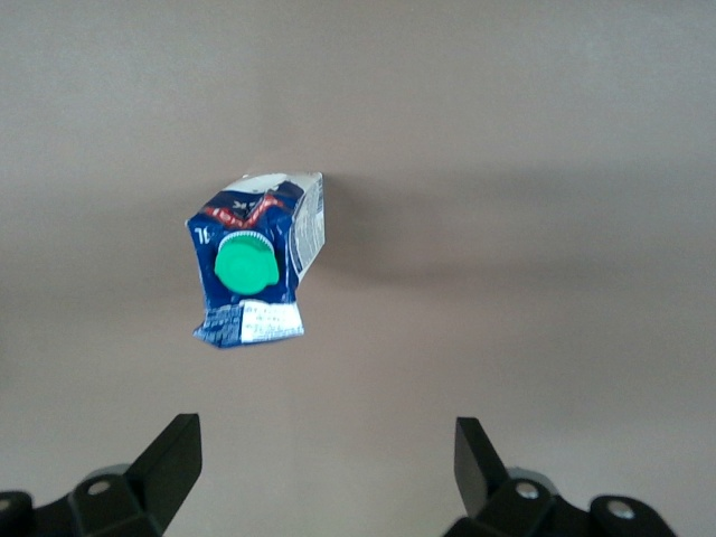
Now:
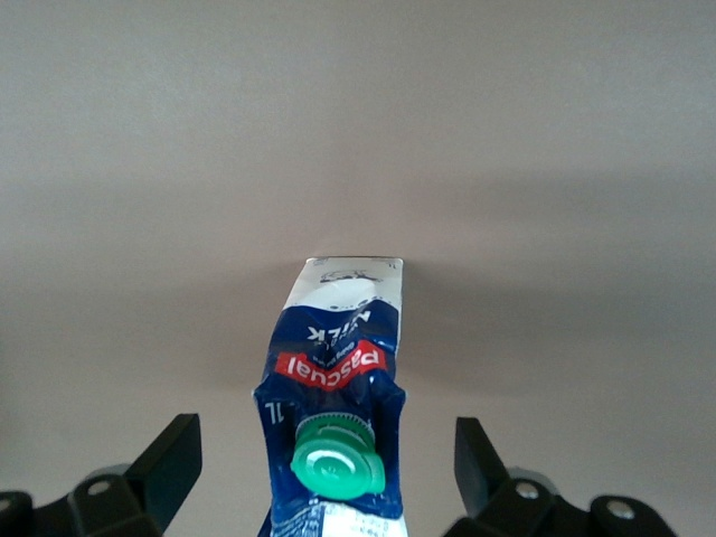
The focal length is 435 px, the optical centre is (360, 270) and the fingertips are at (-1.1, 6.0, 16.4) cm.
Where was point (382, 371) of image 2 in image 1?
[279, 209]
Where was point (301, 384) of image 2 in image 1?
[223, 222]
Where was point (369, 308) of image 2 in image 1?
[279, 185]
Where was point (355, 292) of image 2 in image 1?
[272, 181]
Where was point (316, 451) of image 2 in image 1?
[231, 254]
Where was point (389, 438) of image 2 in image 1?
[283, 250]
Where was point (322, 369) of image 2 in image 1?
[241, 219]
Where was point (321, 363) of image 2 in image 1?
[240, 217]
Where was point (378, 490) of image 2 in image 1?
[275, 281]
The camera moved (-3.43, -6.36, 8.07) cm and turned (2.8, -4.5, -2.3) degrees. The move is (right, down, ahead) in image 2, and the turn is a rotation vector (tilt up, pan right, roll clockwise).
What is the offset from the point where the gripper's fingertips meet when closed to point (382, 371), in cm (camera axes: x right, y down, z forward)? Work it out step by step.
In image 1: (279, 209)
Lens distortion: small
Without the rotation = (279, 209) rotated by (-2.8, 4.5, 2.3) degrees = (316, 229)
Disparity in y = 229 - 371 = -142 px
Pixels from centre = 229 - 270 = -41 px
Depth = (focal length × move down - pixels from centre × move ahead) / disparity = (435 × (-6.36) - (-41) × 8.07) / (-142) = (-2766.6 - (-330.87)) / (-142) = -2435.73 / (-142) = 17.2 cm
Right of the camera = (x - centre x) × depth / focal length = (382 - 360) × 17.2 / 435 = 0.9 cm
Down from the camera = (y - centre y) × depth / focal length = (371 - 270) × 17.2 / 435 = 4.0 cm
Offset = (right, down, depth) - fingertips = (0.9, 4.0, 17.2) - (-1.1, 6.0, 16.4) = (2.0, -2.0, 0.8) cm
If I closed now, would that point be between the fingertips? no
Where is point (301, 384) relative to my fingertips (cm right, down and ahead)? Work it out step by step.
In image 1: (223, 222)
Lens distortion: small
Without the rotation = (223, 222) rotated by (-2.8, 4.5, 2.3) degrees = (262, 240)
Disparity in y = 240 - 384 = -144 px
Pixels from centre = 240 - 270 = -30 px
Depth = (focal length × move down - pixels from centre × move ahead) / disparity = (435 × (-6.36) - (-30) × 8.07) / (-144) = (-2766.6 - (-242.1)) / (-144) = -2524.5 / (-144) = 17.5 cm
Right of the camera = (x - centre x) × depth / focal length = (301 - 360) × 17.5 / 435 = -2.4 cm
Down from the camera = (y - centre y) × depth / focal length = (384 - 270) × 17.5 / 435 = 4.6 cm
Offset = (right, down, depth) - fingertips = (-2.4, 4.6, 17.5) - (-1.1, 6.0, 16.4) = (-1.3, -1.4, 1.1) cm
If I closed now, would that point be between the fingertips? maybe
